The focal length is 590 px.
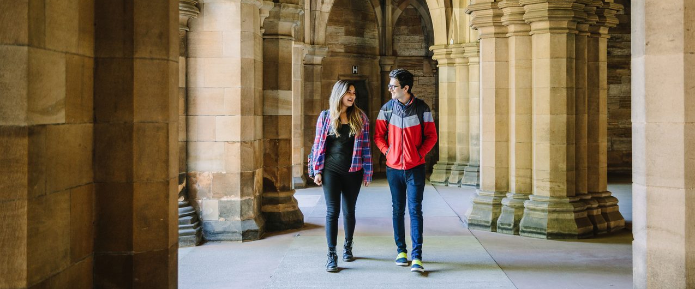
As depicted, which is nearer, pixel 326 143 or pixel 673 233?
pixel 673 233

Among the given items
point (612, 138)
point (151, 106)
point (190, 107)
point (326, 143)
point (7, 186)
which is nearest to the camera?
point (7, 186)

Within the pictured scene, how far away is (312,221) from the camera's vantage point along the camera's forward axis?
7.55 metres

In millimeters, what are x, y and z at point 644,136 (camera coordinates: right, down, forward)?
(1573, -45, 3087)

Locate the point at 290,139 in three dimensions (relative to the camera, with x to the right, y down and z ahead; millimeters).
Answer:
(-697, -57, 7212)

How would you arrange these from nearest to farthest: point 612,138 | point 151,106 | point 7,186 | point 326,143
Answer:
point 7,186 → point 151,106 → point 326,143 → point 612,138

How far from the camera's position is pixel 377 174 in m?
15.2

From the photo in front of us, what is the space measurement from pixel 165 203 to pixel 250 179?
3417mm

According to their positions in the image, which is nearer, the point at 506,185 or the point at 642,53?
the point at 642,53

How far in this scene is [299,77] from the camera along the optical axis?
12469 mm

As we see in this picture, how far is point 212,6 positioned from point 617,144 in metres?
12.3

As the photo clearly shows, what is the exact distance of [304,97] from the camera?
1349 centimetres

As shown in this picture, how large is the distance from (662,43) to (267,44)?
4868 millimetres

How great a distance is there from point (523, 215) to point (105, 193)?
15.8ft

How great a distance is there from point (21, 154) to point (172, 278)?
1.11 meters

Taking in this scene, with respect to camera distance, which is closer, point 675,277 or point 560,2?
point 675,277

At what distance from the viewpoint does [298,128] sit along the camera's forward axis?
12.6 m

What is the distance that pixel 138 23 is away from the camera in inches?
114

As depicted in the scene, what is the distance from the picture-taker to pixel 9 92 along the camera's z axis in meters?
2.27

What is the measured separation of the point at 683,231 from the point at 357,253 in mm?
3072

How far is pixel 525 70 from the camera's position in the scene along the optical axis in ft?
21.7

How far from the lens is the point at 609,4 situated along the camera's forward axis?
662 cm

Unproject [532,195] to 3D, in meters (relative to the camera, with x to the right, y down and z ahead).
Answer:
(2.06, 0.57, 6.51)
